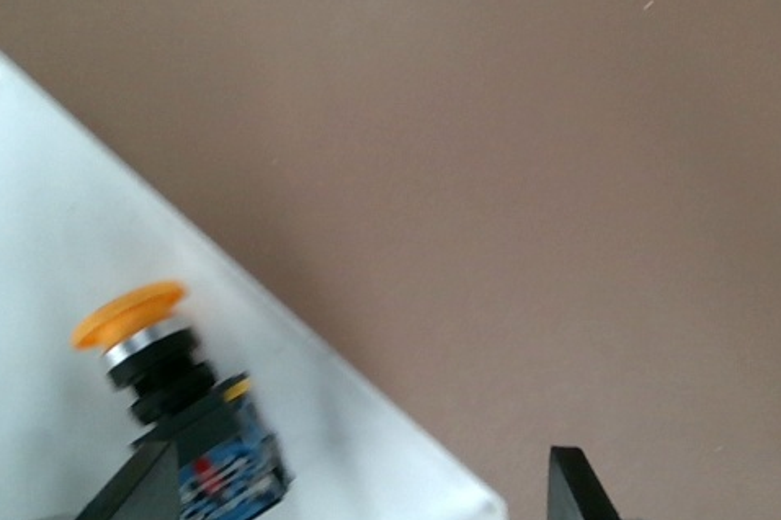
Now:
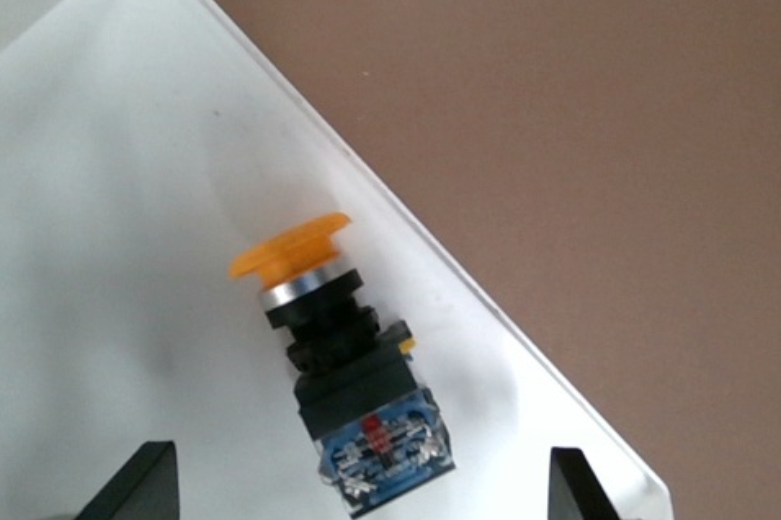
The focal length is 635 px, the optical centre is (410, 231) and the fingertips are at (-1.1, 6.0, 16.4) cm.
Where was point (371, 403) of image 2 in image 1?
[199, 447]
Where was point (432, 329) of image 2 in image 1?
[273, 378]
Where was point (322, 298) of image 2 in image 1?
[152, 356]
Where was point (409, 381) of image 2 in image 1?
[232, 424]
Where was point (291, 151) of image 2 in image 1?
[141, 233]
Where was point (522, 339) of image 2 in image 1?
[358, 378]
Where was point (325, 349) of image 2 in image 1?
[157, 401]
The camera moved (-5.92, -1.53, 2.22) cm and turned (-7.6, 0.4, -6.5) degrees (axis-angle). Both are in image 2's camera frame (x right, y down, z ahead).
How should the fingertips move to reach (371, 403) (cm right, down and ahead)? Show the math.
In image 1: (199, 447)
Lens distortion: small
Corrected for the turn = (199, 447) rotated by (7.6, -0.4, 6.5) degrees = (183, 333)
Shift in x = 183 - 371 = -188 px
Pixels from centre = 183 - 410 = -227 px
Depth = (focal length * move right - pixels from centre * move ahead) / shift = (635 * (-5.92) - (-227) * 2.22) / (-188) = (-3759.2 - (-503.94)) / (-188) = -3255.26 / (-188) = 17.3 cm
Right of the camera = (x - centre x) * depth / focal length = (371 - 410) * 17.3 / 635 = -1.1 cm
Down from the camera = (y - centre y) * depth / focal length = (403 - 231) * 17.3 / 635 = 4.7 cm
From the fingertips = (right, down, depth) - fingertips = (-1.1, 4.7, 17.3) - (-1.1, 6.0, 16.4) = (0.0, -1.3, 0.9) cm
Would the fingertips close on that exact spot? maybe
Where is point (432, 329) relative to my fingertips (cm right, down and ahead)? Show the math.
In image 1: (273, 378)
Lens distortion: small
Corrected for the turn = (273, 378) rotated by (7.6, -0.4, 6.5) degrees = (260, 275)
Shift in x = 260 - 432 = -172 px
Pixels from centre = 260 - 410 = -150 px
Depth = (focal length * move right - pixels from centre * move ahead) / shift = (635 * (-5.92) - (-150) * 2.22) / (-172) = (-3759.2 - (-333)) / (-172) = -3426.2 / (-172) = 19.9 cm
Right of the camera = (x - centre x) * depth / focal length = (432 - 410) * 19.9 / 635 = 0.7 cm
Down from the camera = (y - centre y) * depth / focal length = (329 - 231) * 19.9 / 635 = 3.1 cm
From the fingertips = (right, down, depth) - fingertips = (0.7, 3.1, 19.9) - (-1.1, 6.0, 16.4) = (1.8, -2.9, 3.5) cm
Would the fingertips close on that exact spot? no
